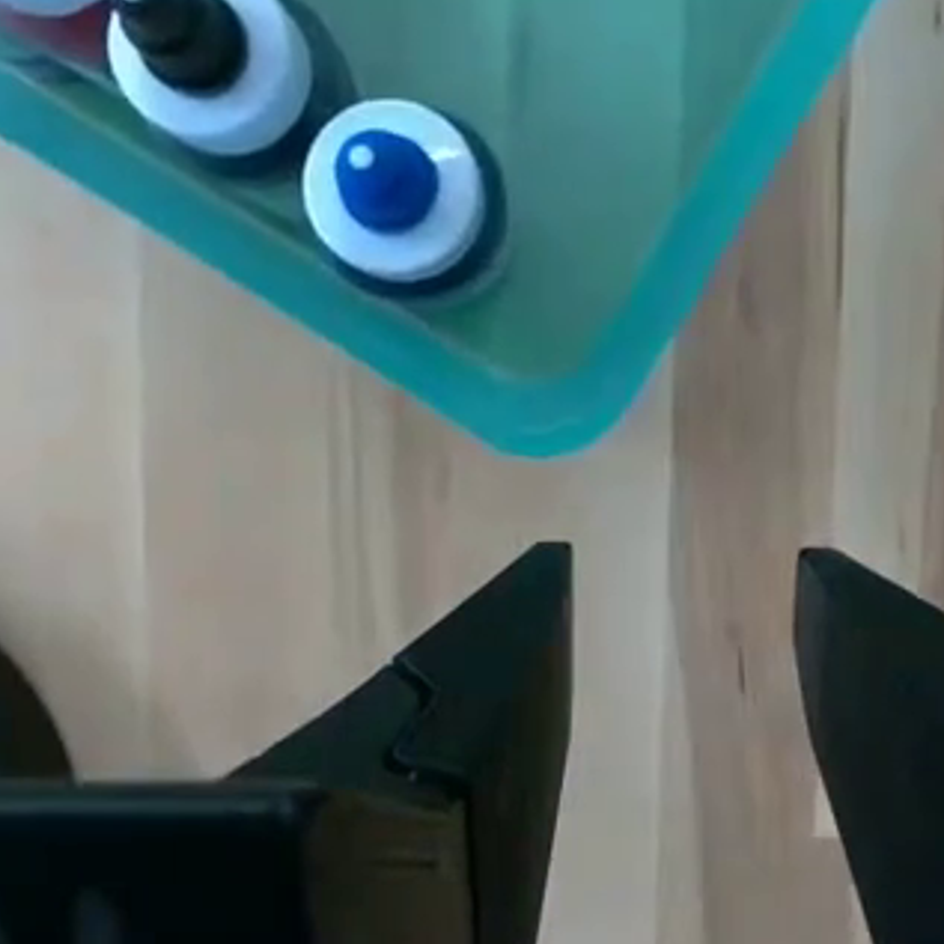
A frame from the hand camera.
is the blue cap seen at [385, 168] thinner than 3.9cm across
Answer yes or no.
yes
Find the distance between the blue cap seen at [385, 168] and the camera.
14.7cm
